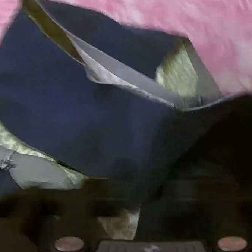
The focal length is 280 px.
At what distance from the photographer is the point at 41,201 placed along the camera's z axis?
0.278 feet

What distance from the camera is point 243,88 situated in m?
0.280

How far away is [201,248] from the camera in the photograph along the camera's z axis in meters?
0.060

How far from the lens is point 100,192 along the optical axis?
0.300 ft

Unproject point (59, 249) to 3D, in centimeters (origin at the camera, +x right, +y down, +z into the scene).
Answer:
(-1.7, 3.0, 6.2)

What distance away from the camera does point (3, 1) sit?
30.4 cm

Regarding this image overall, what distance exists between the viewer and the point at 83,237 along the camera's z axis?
6.6 cm

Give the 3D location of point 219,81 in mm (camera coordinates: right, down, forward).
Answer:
(99, -47, 280)

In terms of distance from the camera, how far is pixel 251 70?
0.961ft

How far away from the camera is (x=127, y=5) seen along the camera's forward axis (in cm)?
31.7

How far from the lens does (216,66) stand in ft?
0.948

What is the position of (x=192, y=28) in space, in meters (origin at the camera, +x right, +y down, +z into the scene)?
(0.078, -0.116, 0.311)
